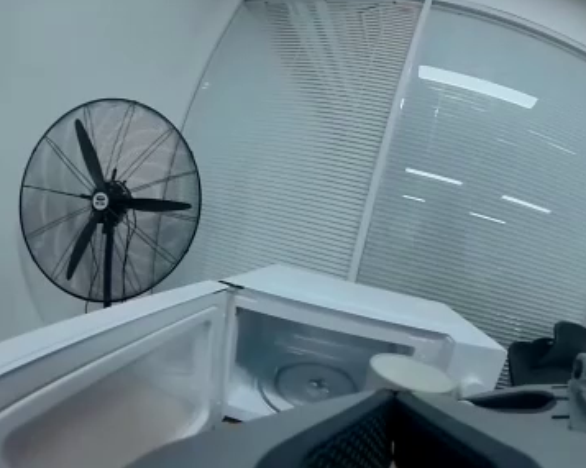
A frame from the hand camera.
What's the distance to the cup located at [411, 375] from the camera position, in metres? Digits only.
0.173

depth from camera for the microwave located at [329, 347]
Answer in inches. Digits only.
23.3

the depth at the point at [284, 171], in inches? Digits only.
43.8

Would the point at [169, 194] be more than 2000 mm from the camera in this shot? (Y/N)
N

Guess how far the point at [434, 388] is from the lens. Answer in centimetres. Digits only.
15.0

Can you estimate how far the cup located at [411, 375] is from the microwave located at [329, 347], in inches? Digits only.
17.7

